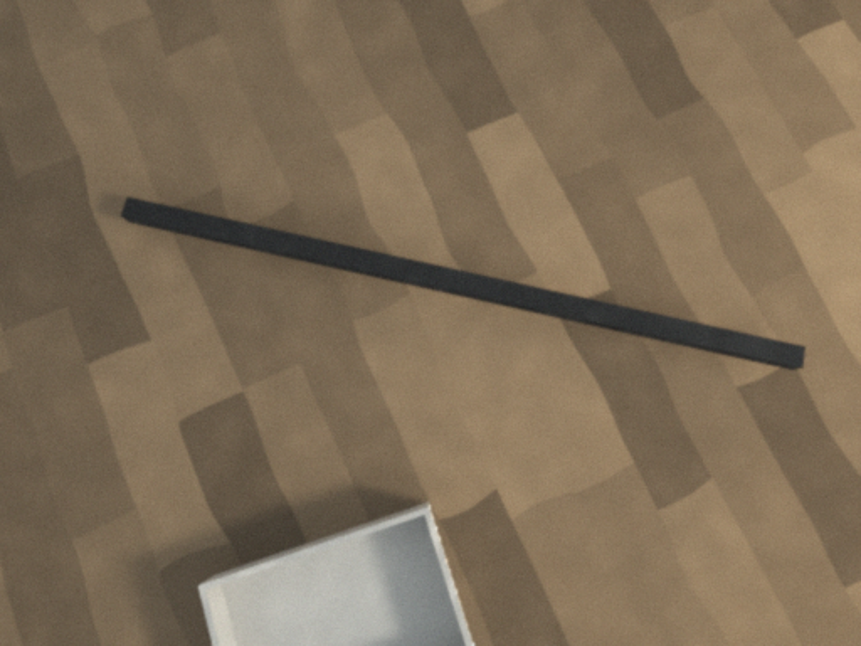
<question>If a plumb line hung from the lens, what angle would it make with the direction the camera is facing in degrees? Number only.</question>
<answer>11</answer>
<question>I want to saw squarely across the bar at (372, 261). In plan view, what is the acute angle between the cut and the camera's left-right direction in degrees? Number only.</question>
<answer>79</answer>
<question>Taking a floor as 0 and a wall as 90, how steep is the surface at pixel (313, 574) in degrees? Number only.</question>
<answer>0</answer>
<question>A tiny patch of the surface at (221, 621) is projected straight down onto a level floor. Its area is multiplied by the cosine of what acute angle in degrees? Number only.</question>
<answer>88</answer>
